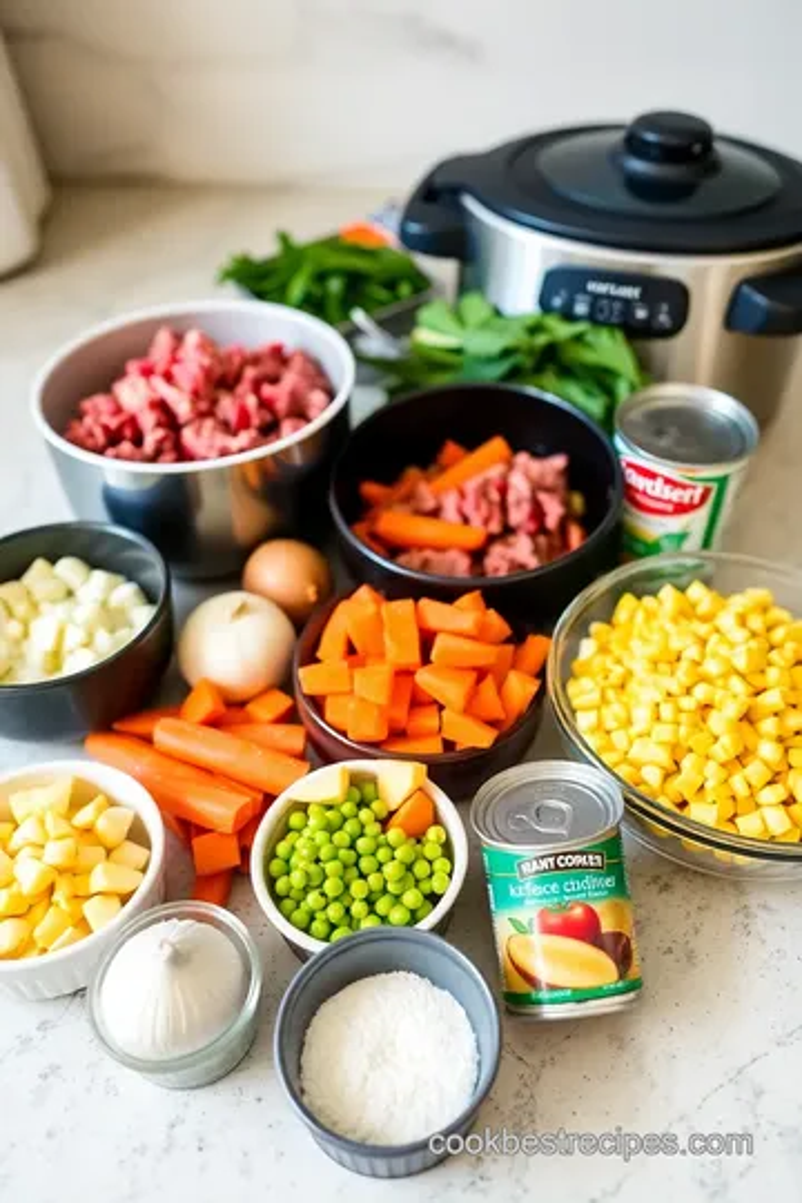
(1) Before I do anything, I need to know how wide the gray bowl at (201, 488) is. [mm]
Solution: 185
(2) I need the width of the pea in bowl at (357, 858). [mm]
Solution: 115
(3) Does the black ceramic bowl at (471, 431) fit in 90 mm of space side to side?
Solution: no
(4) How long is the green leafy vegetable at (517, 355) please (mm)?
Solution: 180
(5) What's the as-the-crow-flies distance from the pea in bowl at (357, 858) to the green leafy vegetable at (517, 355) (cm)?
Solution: 36.9
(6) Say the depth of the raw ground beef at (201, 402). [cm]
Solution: 107.0
